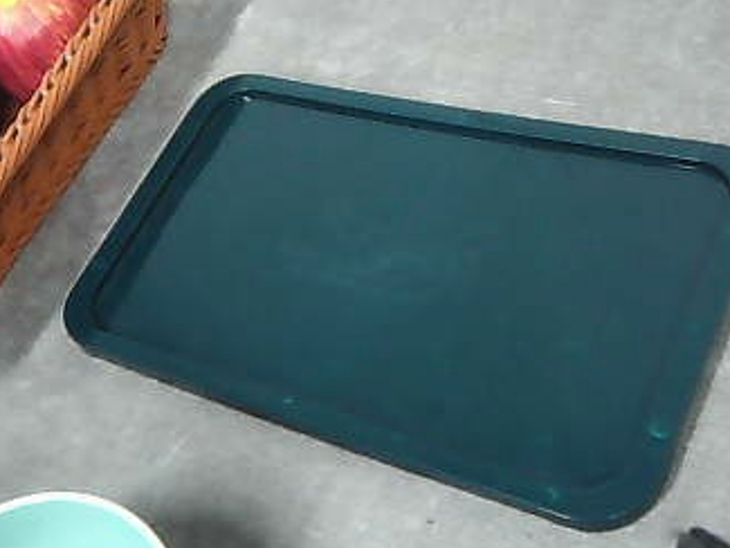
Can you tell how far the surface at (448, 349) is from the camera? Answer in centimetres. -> about 38.7 cm
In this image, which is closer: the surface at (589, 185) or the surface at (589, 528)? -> the surface at (589, 528)
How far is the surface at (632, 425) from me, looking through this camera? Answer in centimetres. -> about 35.0 cm
